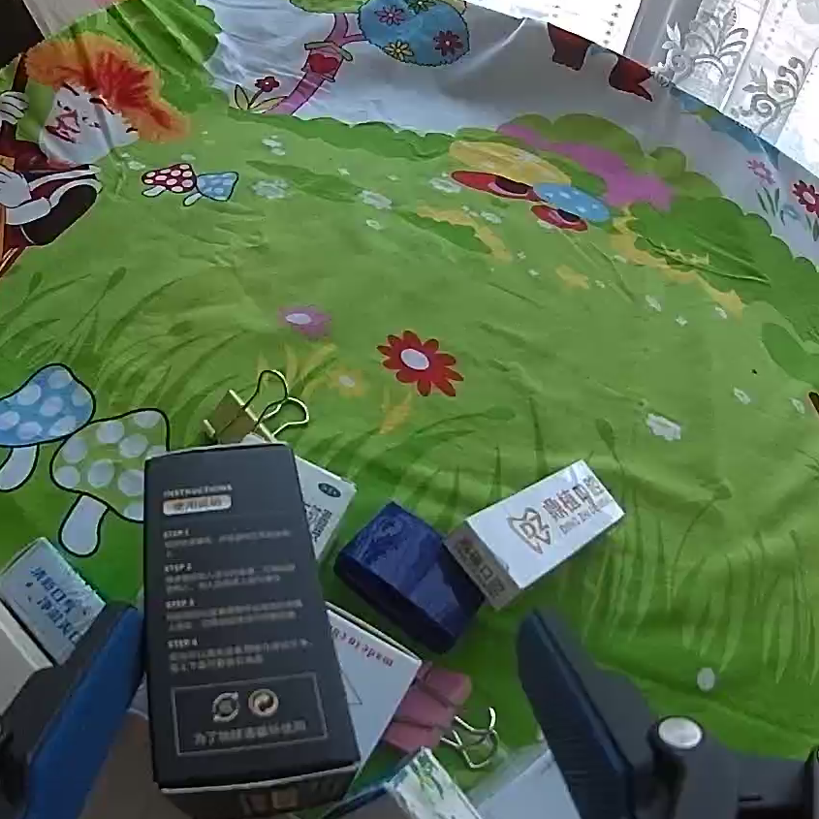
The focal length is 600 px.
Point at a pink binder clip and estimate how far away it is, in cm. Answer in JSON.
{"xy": [433, 709], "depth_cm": 18.7}
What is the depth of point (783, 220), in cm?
37.1
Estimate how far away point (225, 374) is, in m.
0.260
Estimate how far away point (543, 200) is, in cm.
36.5
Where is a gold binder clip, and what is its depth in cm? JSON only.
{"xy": [260, 418], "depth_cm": 25.1}
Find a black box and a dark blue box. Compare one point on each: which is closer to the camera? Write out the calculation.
Black box: pixel (240, 622), depth: about 11.8 cm
Dark blue box: pixel (406, 571), depth: about 19.3 cm
Depths: 11.8 < 19.3
Closer to the camera: black box
